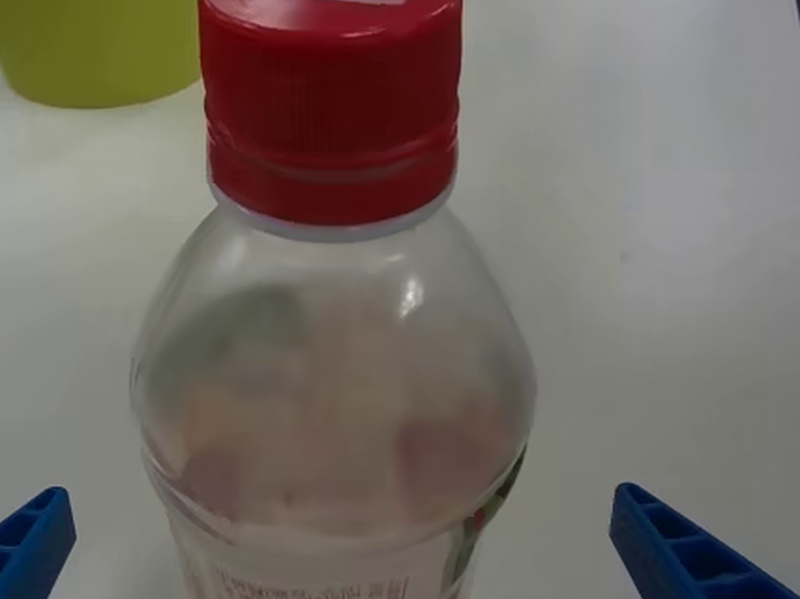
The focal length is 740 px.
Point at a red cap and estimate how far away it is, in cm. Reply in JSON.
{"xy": [321, 83], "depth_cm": 7.5}
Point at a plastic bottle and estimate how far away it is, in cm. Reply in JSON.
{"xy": [326, 412], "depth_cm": 9.7}
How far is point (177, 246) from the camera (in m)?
0.39
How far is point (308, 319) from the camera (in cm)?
9.4
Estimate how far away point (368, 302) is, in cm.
9.4
